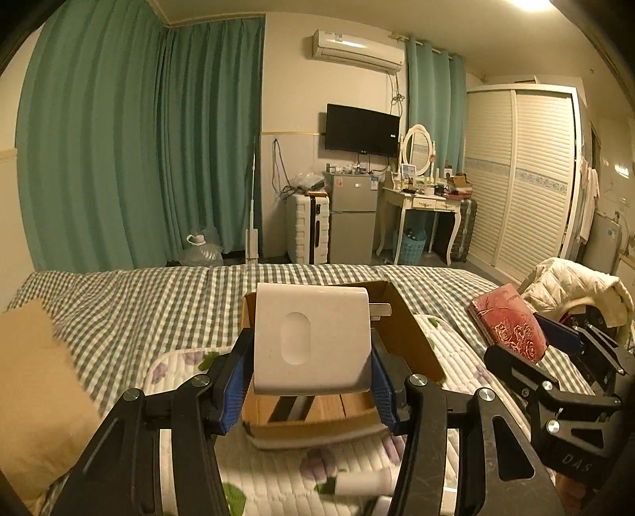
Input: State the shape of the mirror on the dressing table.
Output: The mirror is oval.
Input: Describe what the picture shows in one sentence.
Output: Black gripper jaws hold a white power adapter in front of a cardboard box on a bed with checkered bedding, in a bedroom with green curtains, a TV and a small fridge.
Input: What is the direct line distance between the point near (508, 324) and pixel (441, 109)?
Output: ~2822mm
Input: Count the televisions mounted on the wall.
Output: One
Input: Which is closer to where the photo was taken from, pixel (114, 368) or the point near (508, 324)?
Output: the point near (508, 324)
